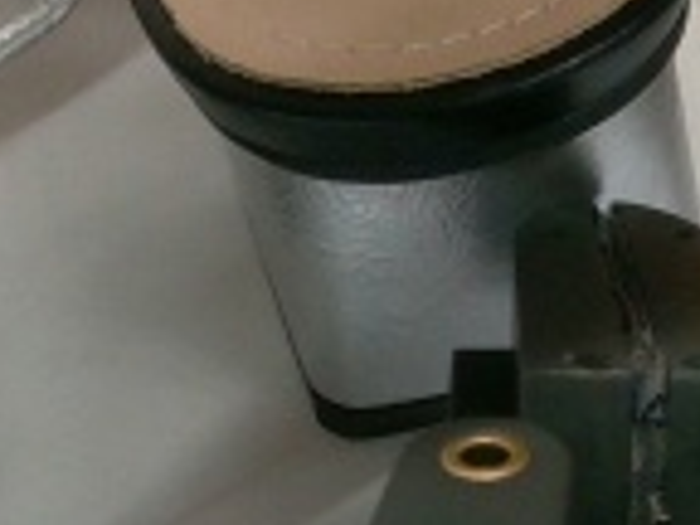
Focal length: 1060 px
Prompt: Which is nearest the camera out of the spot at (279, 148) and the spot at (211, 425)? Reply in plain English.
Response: It looks like the spot at (279, 148) is nearer.

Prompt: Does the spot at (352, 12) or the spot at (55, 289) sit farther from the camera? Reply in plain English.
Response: I think the spot at (55, 289).

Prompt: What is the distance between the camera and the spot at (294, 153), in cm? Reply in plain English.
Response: The camera is 8.9 cm from the spot at (294, 153).

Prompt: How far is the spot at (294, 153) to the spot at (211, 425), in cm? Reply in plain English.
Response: ~5.4 cm

